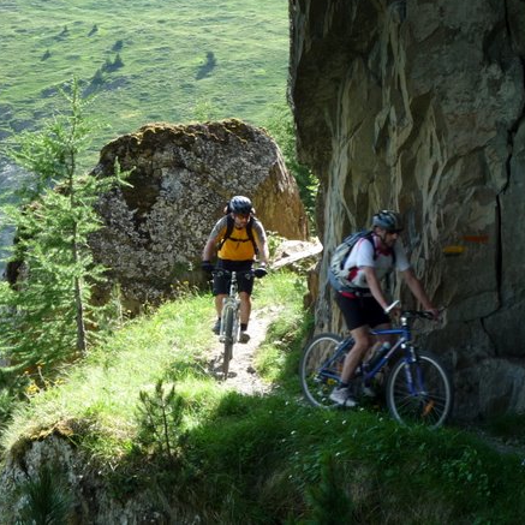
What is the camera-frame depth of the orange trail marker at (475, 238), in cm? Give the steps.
Opposite edges: (463, 239), (488, 238)
True size across the line of sight ≈ 28.0 cm
Size in pixels = √((488 − 463)² + (239 − 238)²) = 25 px
Focal length ≈ 970 px
Distance from the camera = focal length × true size / size in pixels = 970 × 28.0 / 25 = 1086.4 cm
